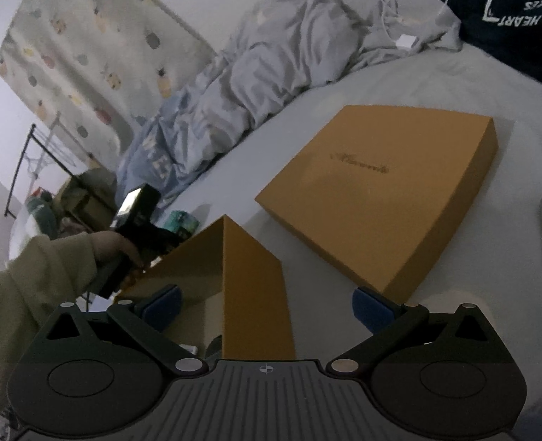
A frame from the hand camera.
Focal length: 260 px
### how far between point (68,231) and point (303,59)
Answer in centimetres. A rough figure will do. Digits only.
140

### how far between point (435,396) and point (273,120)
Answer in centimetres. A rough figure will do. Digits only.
80

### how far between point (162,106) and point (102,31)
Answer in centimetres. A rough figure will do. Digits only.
60

